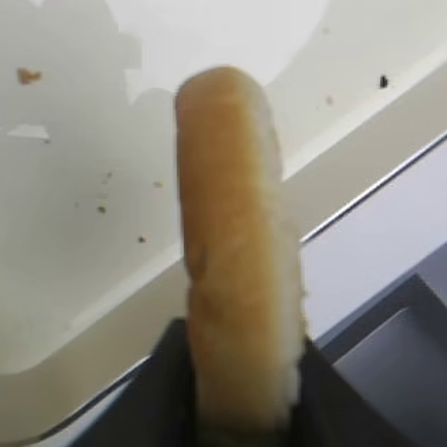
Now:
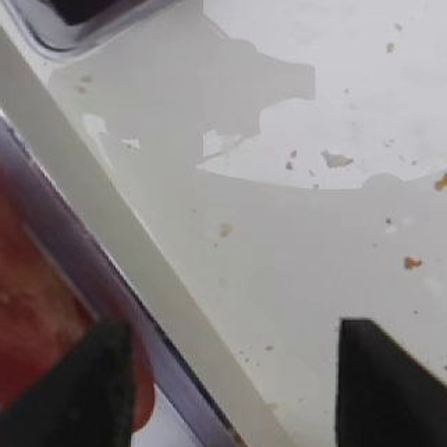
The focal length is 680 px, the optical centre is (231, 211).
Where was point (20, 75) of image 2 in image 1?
out of view
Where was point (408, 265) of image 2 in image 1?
[24, 79]
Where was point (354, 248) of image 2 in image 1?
out of view
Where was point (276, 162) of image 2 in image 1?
out of view
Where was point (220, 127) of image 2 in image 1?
out of view
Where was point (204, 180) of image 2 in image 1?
out of view
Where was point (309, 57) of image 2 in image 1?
out of view
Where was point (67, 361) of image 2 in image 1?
on the gripper
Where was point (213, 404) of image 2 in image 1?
out of view
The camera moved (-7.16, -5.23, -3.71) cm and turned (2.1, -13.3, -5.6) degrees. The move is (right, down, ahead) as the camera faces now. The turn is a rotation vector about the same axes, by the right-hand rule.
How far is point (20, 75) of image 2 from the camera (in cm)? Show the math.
Same point in image 1: out of view, so can't triangulate
Depth: about 20.5 cm
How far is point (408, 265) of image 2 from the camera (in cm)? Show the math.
Same point in image 1: (24, 79)
Lens distortion: small
With the camera's turn undone = (24, 79) rotated by (-2.1, 13.3, 5.6) degrees = (200, 98)
Disparity in x = 200 - 408 = -208 px
Pixels from centre = 200 - 231 = -31 px
Depth = (focal length * move right - pixels from centre * move ahead) / disparity = (680 * (-7.16) - (-31) * (-3.71)) / (-208) = (-4868.8 - 115.01) / (-208) = -4983.81 / (-208) = 24.0 cm
